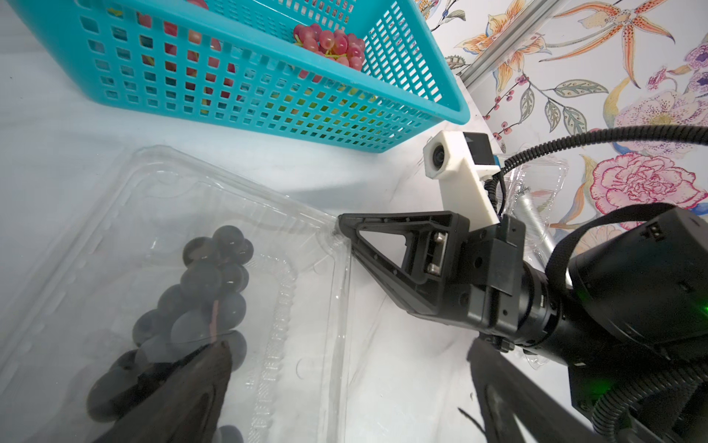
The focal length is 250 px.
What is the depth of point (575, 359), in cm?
15.4
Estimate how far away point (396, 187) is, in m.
0.318
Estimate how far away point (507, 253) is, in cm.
13.2
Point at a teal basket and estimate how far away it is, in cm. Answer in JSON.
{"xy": [268, 114], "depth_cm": 20.6}
